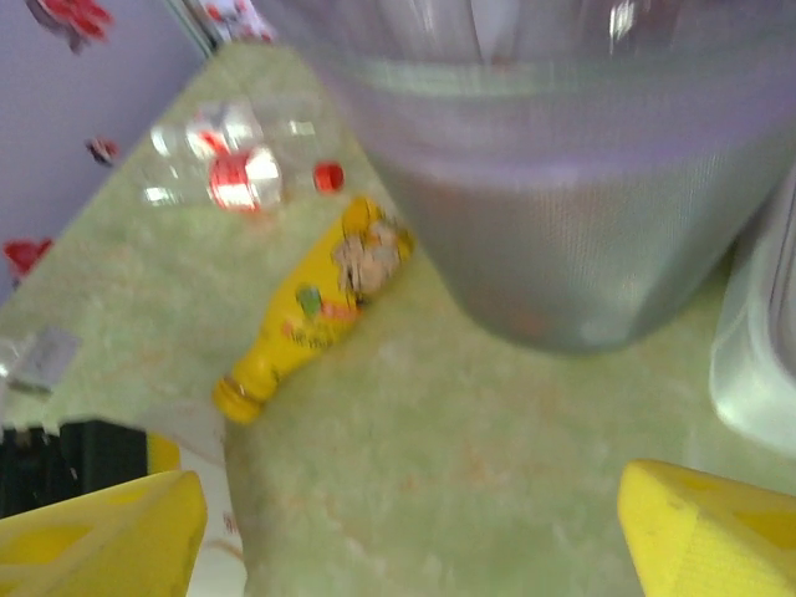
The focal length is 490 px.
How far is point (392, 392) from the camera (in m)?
0.392
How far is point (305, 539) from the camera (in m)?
0.361
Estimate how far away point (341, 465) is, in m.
0.377
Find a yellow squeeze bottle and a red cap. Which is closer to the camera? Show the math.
Yellow squeeze bottle: at (316, 305), depth ≈ 37.3 cm
Red cap: at (327, 174), depth ≈ 46.1 cm
Depths: 37.3 < 46.1
Closer to the camera: yellow squeeze bottle
